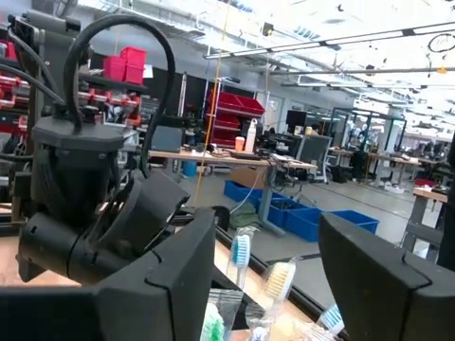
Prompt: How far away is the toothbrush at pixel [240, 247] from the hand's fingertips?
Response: I estimate 19.5 cm.

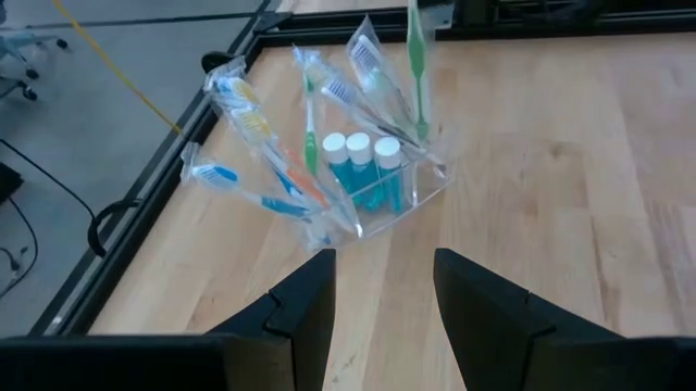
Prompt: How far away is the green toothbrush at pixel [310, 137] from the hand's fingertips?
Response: I estimate 24.4 cm.

